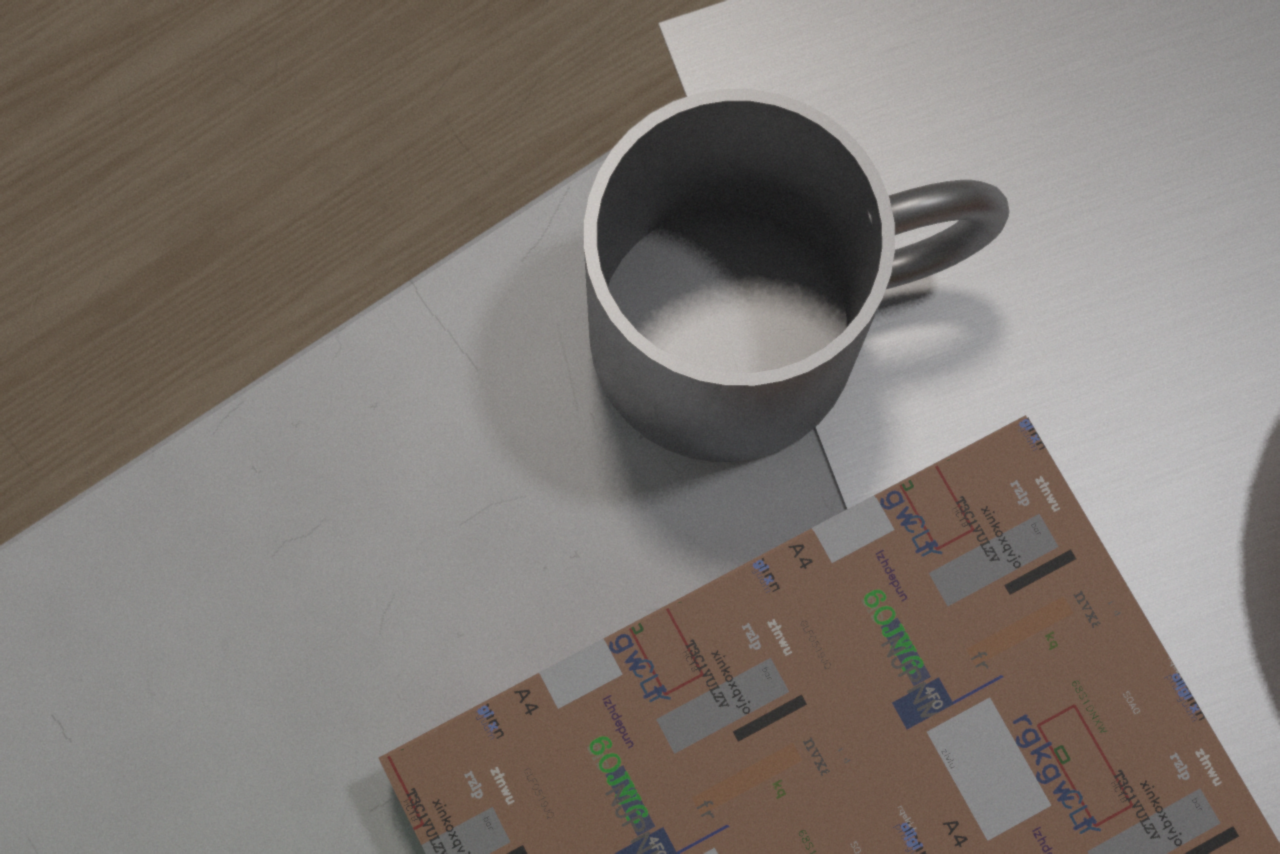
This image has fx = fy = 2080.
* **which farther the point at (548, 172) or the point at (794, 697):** The point at (548, 172).
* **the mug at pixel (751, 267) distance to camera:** 580 mm.
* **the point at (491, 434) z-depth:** 575 mm.
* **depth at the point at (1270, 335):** 581 mm.
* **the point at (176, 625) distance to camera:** 562 mm.
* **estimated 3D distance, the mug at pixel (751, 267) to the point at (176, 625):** 185 mm.
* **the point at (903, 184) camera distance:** 591 mm.
